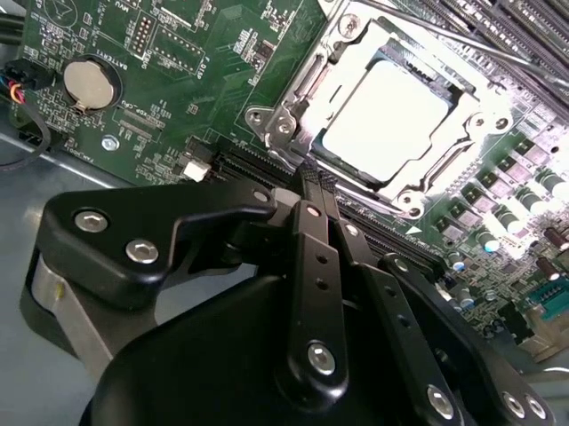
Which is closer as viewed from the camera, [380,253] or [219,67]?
[219,67]

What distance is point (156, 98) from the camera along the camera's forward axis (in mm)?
152

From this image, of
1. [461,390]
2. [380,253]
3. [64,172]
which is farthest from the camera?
[380,253]

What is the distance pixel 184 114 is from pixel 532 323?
22.9cm

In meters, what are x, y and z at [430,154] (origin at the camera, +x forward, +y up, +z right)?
(0.158, 0.025, 0.066)

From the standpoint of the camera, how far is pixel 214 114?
15.6 centimetres

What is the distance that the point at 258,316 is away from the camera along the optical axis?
0.075 metres

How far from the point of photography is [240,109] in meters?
0.154

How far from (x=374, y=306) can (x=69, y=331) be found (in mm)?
67

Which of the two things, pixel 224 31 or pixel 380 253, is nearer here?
pixel 224 31

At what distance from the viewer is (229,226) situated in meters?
0.104

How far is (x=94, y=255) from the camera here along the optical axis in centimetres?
6.6

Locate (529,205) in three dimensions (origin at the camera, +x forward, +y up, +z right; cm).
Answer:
(17.1, 0.3, 12.0)

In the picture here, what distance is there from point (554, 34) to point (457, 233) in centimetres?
9.4

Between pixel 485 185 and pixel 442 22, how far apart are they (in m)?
0.079

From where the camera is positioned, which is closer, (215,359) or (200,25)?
(215,359)

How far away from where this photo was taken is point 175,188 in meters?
0.096

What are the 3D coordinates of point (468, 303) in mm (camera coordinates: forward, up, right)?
(208, -55, 110)

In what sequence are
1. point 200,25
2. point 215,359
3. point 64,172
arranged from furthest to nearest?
point 64,172
point 200,25
point 215,359

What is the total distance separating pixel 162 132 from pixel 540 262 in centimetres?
21.4

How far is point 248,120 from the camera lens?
156 millimetres

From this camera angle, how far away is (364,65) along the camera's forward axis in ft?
0.448

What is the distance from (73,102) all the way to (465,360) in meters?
0.171
